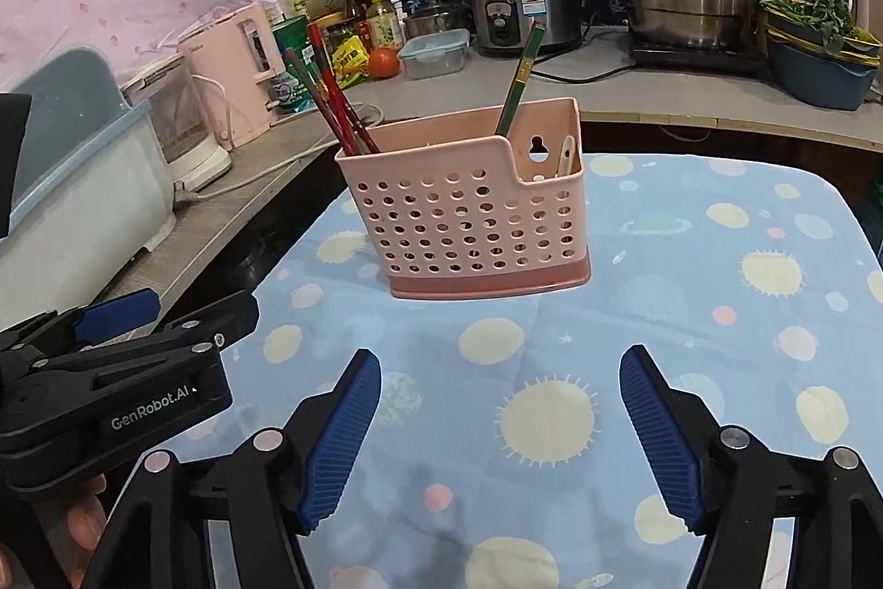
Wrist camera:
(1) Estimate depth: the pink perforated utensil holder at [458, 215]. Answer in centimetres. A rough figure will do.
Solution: I'd say 31 cm.
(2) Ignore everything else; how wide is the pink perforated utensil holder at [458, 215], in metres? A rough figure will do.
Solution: Looks like 0.18 m.
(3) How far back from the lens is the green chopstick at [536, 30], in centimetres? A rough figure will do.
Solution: 22 cm from the camera.
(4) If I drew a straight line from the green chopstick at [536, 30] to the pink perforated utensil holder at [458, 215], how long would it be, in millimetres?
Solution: Estimated: 146 mm.
